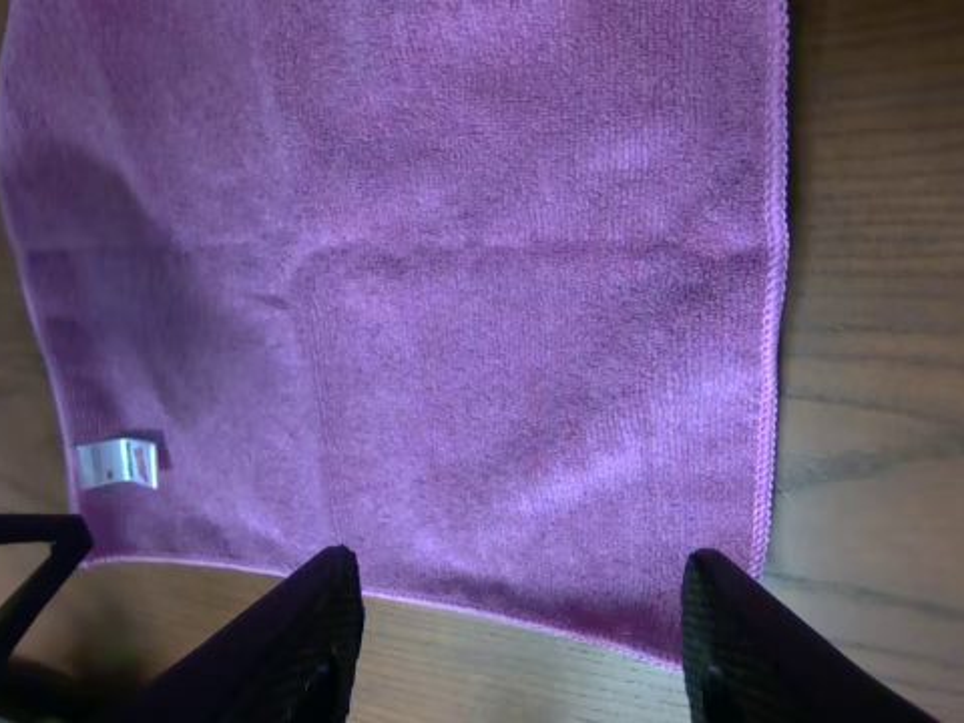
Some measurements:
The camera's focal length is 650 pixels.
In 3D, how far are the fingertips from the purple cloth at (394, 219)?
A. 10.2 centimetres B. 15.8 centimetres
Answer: B. 15.8 centimetres
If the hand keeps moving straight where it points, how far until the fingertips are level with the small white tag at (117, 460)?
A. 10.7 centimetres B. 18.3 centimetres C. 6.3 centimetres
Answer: B. 18.3 centimetres
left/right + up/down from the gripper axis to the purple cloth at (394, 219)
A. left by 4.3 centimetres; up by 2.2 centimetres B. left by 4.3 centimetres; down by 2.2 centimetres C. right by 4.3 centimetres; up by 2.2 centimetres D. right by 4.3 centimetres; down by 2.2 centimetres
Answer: A. left by 4.3 centimetres; up by 2.2 centimetres
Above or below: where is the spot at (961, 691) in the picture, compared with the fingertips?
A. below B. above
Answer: A. below
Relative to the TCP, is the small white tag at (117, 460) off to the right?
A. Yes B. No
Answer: B. No
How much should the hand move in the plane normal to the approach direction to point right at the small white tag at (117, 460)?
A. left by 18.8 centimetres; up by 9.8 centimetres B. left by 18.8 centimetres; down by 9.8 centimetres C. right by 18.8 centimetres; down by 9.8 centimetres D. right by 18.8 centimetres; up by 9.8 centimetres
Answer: B. left by 18.8 centimetres; down by 9.8 centimetres
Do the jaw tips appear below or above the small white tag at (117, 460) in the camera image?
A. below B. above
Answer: A. below
